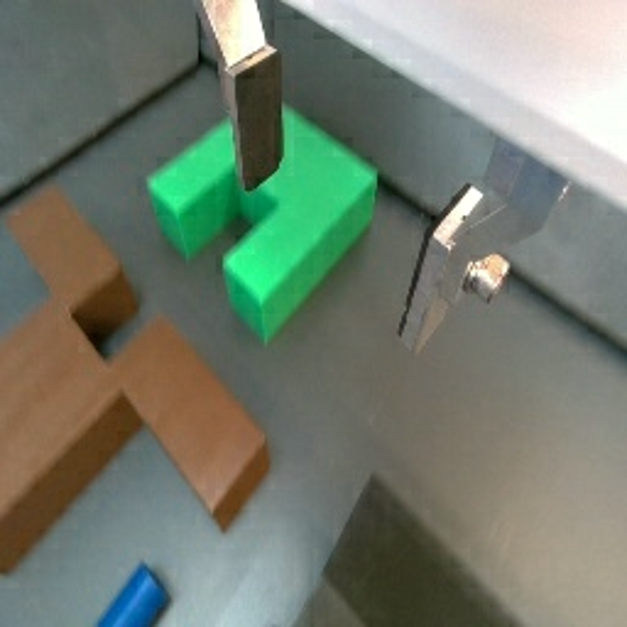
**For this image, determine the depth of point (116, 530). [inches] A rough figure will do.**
Roughly 7 inches.

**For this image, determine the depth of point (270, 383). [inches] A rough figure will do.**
Roughly 8 inches.

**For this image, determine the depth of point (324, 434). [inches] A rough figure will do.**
Roughly 8 inches.

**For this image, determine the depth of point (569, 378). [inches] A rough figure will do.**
Roughly 8 inches.

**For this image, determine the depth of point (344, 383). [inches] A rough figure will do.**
Roughly 8 inches.

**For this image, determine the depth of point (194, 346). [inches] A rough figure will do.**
Roughly 8 inches.

